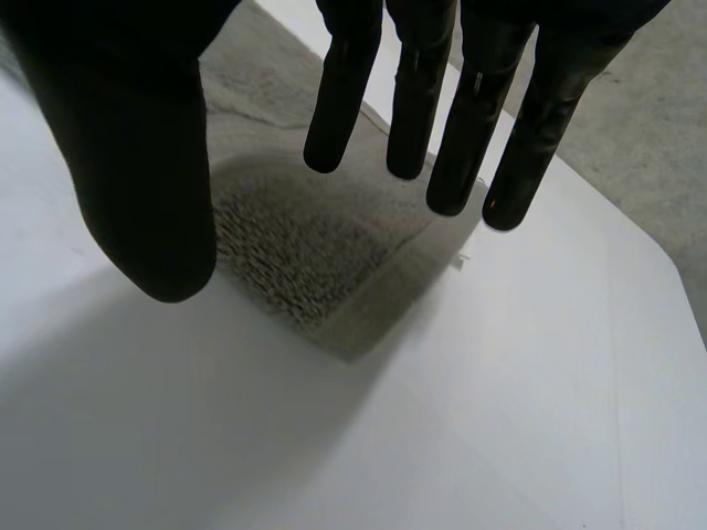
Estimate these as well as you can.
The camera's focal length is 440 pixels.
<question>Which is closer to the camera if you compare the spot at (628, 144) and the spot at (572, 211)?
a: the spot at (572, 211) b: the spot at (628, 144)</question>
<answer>a</answer>
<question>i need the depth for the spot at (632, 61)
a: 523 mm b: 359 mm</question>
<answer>a</answer>
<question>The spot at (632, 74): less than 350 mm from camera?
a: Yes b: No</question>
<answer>b</answer>
